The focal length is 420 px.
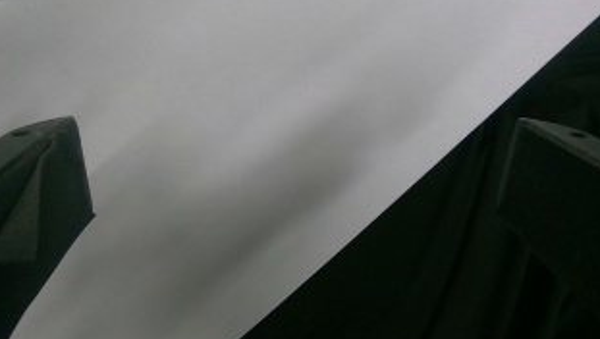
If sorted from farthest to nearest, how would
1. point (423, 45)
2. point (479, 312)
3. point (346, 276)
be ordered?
point (479, 312) → point (346, 276) → point (423, 45)

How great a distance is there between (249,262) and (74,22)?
82mm

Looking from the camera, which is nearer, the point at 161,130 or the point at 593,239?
the point at 593,239

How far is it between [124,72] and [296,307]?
0.371 ft

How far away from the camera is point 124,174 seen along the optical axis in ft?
0.364

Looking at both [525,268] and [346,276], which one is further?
[525,268]

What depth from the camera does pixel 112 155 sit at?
0.109 m

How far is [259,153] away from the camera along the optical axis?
12.0 centimetres

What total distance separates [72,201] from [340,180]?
75mm

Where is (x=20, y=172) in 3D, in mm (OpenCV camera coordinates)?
(-44, 0, 63)

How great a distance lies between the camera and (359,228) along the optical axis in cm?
13.4

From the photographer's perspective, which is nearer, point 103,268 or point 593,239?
point 593,239

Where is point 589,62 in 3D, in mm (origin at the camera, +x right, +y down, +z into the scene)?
(144, -54, 215)

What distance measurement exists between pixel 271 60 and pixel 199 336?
0.283 ft

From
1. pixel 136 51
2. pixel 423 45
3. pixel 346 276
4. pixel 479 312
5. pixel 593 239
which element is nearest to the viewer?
pixel 593 239

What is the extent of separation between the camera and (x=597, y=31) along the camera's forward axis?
21.2 cm

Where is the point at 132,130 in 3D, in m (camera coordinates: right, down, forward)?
(-0.045, -0.011, 0.109)

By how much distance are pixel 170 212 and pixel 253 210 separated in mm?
24

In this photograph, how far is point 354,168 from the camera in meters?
0.129

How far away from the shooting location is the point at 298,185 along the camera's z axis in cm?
12.5

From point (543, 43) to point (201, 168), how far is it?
113 millimetres

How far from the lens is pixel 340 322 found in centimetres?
17.7

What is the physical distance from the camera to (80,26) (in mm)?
99
